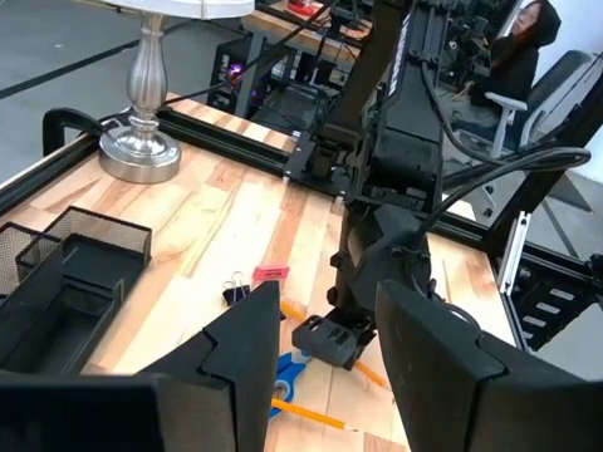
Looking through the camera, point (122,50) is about 3.426m away.
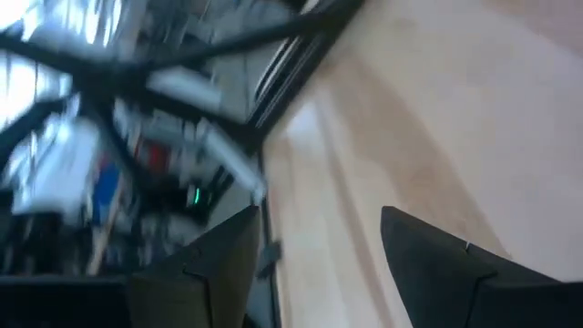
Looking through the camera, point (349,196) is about 0.285m away.
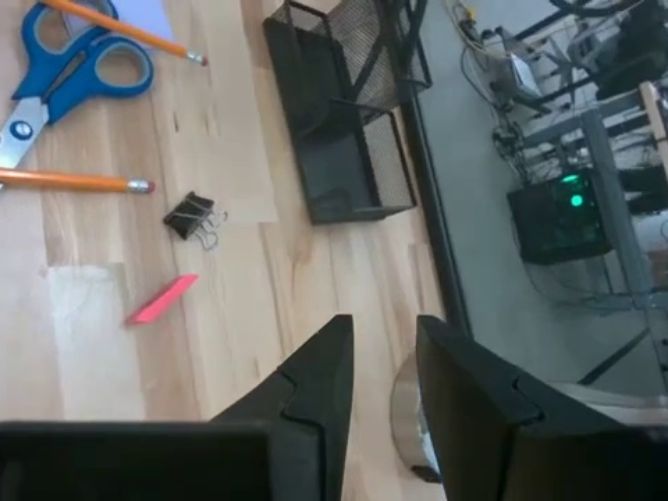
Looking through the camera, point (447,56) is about 2.664m away.
